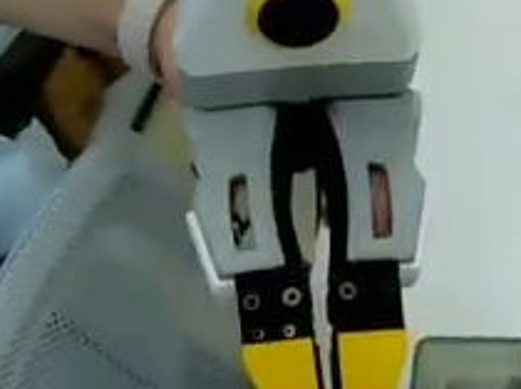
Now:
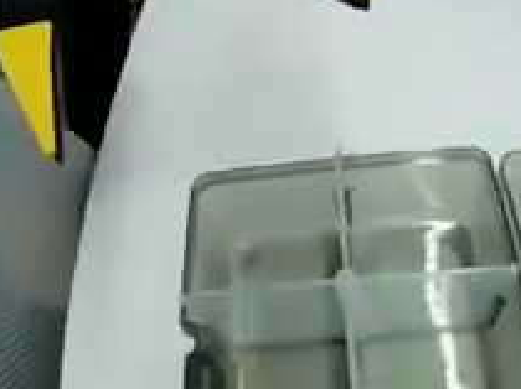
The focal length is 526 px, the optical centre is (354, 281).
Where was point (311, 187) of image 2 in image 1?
[506, 351]
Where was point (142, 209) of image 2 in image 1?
hidden
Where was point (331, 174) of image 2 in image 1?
out of view
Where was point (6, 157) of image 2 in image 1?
hidden
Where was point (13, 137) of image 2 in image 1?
hidden
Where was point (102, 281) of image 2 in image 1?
out of view
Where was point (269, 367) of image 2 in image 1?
out of view
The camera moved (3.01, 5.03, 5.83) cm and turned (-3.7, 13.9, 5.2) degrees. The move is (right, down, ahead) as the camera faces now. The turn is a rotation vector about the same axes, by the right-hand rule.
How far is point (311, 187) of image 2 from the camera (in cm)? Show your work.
Match in image 1: (506, 351)
Lens distortion: too large to triangulate
Depth by eye ≈ 20.2 cm
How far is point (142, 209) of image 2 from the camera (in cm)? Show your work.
Match in image 1: hidden, so can't triangulate
Depth by eye ≈ 24.8 cm
